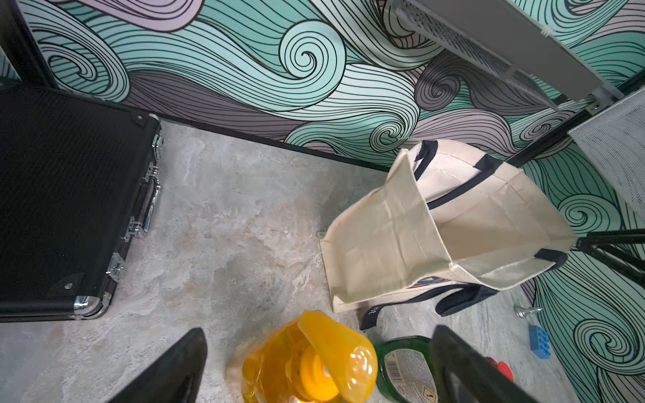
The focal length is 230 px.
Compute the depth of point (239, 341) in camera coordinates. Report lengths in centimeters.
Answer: 33.2
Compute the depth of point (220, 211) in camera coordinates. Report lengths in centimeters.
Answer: 41.5
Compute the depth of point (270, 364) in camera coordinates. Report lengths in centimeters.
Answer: 17.7
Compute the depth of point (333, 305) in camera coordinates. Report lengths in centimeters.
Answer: 40.4
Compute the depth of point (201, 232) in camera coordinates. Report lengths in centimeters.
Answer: 38.5
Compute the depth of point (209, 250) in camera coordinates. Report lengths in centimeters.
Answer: 37.6
